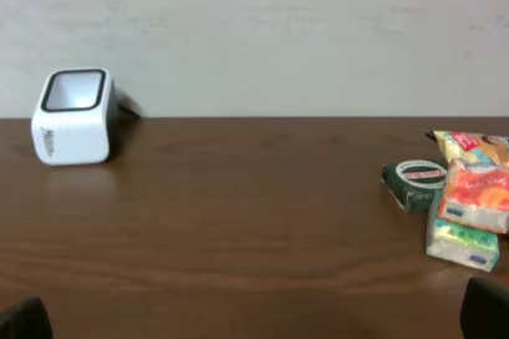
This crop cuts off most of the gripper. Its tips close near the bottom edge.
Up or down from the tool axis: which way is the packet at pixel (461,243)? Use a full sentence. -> For pointing at the packet at pixel (461,243), the required vertical shift in the gripper frame is down.
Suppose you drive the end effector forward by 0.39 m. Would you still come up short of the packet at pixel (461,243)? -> no
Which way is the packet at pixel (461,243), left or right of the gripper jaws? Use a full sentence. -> Relative to the gripper, the packet at pixel (461,243) is on the right.
